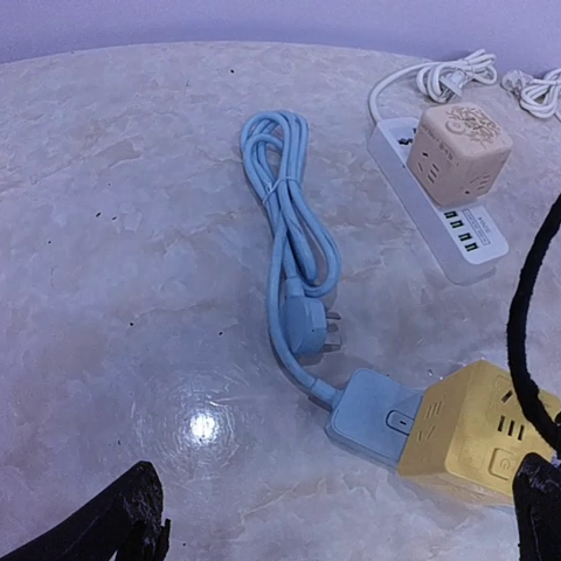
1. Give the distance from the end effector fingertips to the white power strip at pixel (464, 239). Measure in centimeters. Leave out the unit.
24.6
